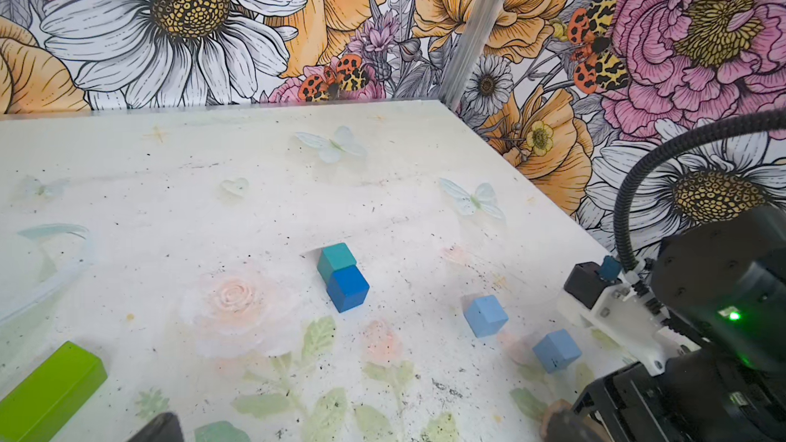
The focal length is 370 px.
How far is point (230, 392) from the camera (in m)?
0.309
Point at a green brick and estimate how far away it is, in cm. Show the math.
Location: (42, 400)
Edge pixels: (26, 377), (68, 420)
Apparent size = sqrt((68 - 26)^2 + (420 - 377)^2) = 60 px
Actual size: about 3.9 cm
Depth = focal length * actual size / apparent size = 370 * 3.9 / 60 = 24.1 cm
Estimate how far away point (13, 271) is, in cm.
32.9
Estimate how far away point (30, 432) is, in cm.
23.6
